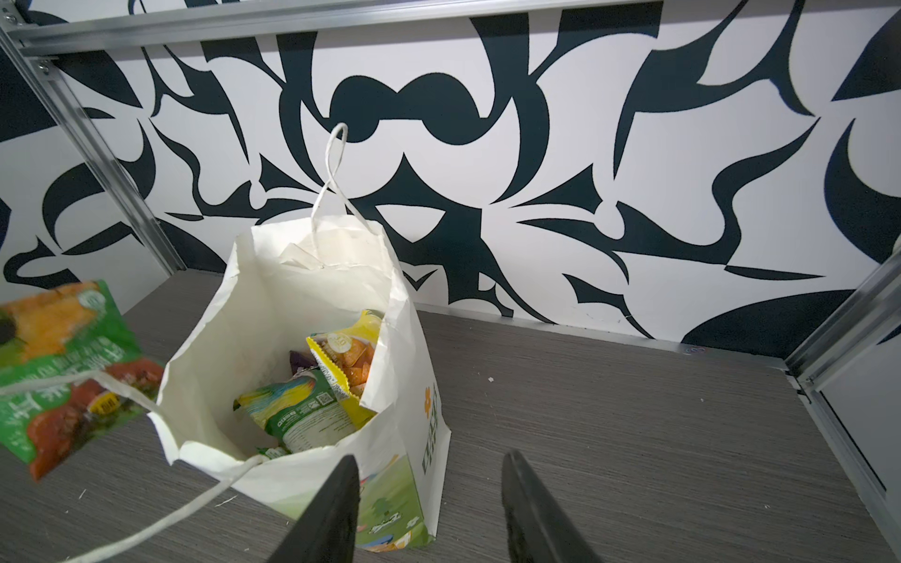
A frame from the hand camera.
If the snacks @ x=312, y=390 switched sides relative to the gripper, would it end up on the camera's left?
No
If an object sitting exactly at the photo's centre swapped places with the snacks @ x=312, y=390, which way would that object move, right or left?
Left
